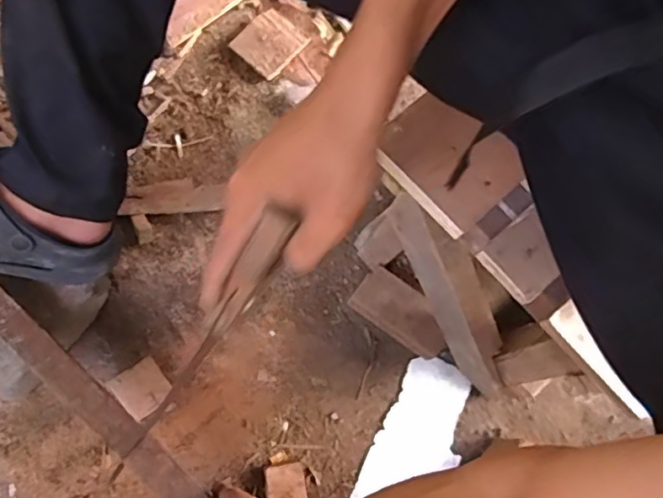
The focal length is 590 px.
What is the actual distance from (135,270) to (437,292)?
0.363 metres

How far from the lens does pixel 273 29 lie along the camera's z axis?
0.821 meters

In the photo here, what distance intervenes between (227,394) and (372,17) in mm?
485

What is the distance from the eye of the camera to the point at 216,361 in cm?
68.8

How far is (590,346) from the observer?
48.8cm

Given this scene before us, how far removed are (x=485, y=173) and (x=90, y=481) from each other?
0.521 metres

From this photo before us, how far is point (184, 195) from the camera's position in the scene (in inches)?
29.48

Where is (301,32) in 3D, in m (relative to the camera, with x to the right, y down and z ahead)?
(-0.045, -0.294, 0.832)

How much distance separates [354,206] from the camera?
1.077 feet

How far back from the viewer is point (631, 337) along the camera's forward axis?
336 millimetres

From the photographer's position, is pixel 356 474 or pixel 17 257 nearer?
pixel 17 257

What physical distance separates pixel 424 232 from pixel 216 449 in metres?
0.340

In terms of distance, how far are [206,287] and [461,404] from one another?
45.3 cm

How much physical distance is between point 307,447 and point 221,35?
567 mm

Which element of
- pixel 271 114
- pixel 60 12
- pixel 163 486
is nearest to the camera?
pixel 60 12

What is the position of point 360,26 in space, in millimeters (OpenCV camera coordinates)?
(14, -114, 319)

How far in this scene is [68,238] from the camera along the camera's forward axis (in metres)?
0.570

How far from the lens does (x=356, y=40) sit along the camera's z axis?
1.048 feet

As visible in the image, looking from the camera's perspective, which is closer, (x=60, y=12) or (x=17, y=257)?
(x=60, y=12)

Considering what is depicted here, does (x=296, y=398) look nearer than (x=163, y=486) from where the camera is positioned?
No

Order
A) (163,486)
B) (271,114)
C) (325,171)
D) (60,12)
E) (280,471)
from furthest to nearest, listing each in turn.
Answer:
(271,114) → (280,471) → (163,486) → (60,12) → (325,171)

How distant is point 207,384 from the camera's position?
677mm

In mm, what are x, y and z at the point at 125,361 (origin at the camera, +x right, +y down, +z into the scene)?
(-245, 133, 667)
